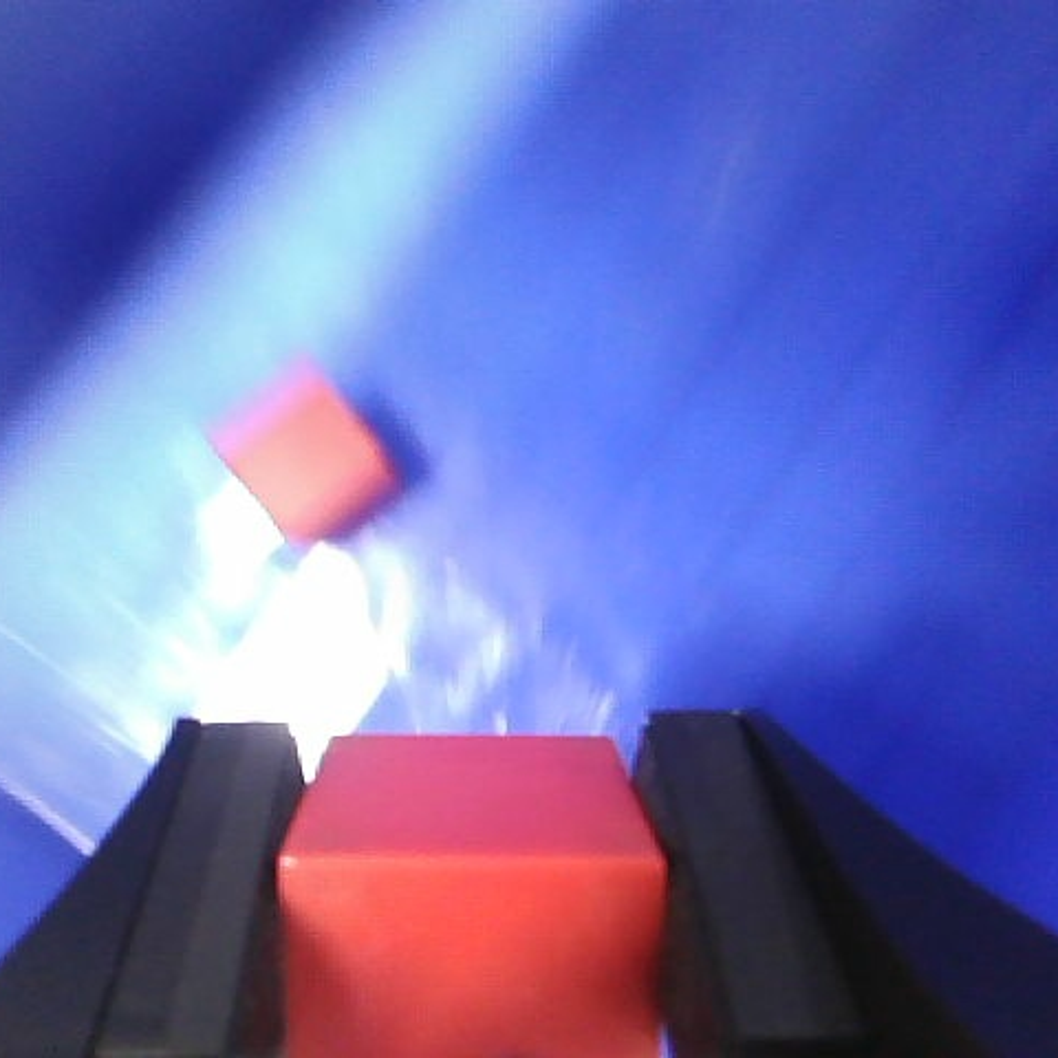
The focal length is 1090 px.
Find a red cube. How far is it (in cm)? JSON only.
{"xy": [472, 880], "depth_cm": 9.3}
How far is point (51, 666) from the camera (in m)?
0.324
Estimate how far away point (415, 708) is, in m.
0.319
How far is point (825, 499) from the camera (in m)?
0.323
